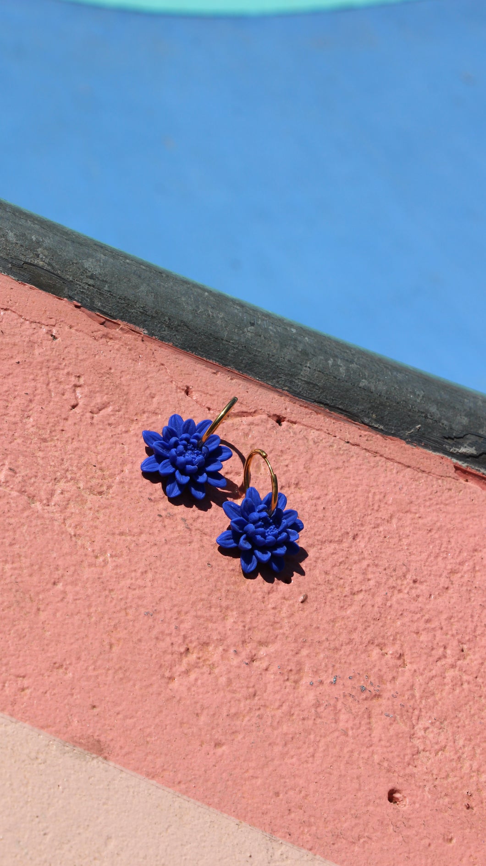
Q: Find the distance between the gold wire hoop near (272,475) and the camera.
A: 25.8 centimeters
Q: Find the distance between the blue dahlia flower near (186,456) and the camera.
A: 26.1 centimeters
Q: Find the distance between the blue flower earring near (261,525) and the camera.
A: 25.8 centimeters
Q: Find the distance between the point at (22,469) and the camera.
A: 25.5 centimeters
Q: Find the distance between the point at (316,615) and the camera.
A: 26.0 centimeters
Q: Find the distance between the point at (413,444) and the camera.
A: 30.2 centimeters
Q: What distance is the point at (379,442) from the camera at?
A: 29.8 centimeters
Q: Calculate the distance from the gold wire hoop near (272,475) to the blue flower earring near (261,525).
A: 1.4 centimeters
